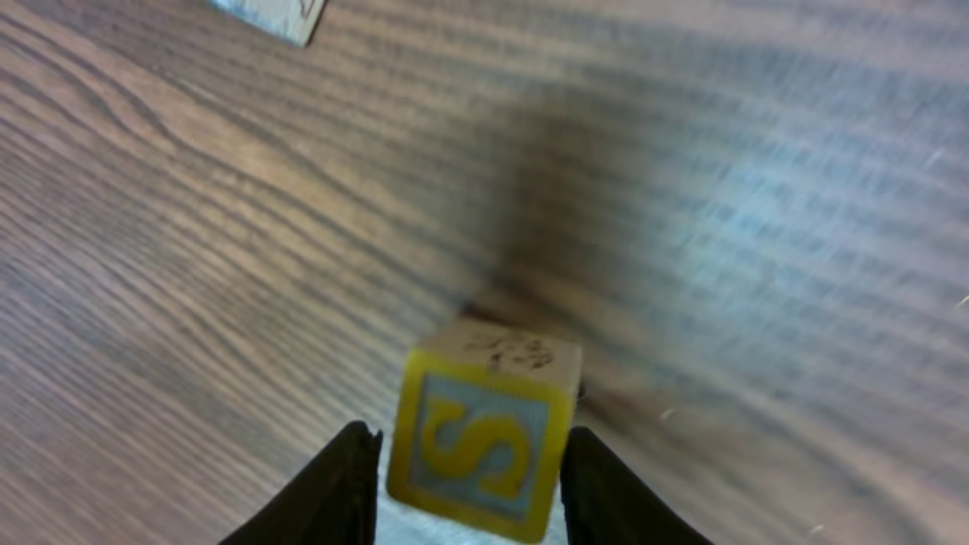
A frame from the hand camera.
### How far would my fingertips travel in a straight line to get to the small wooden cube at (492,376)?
0.021 m

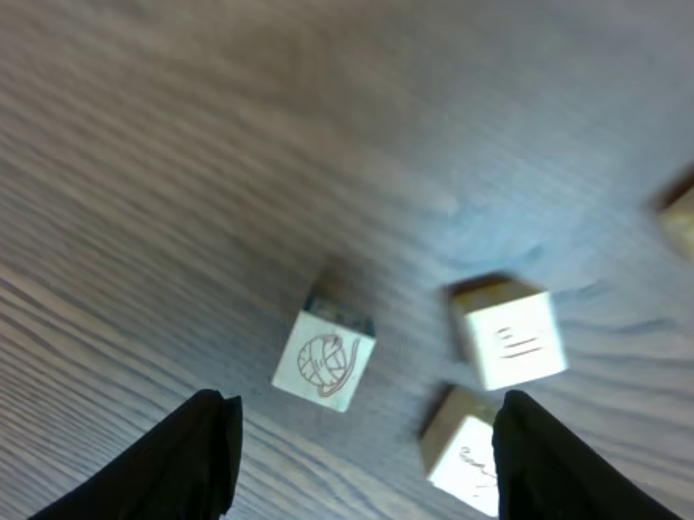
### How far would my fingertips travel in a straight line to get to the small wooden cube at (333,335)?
0.087 m

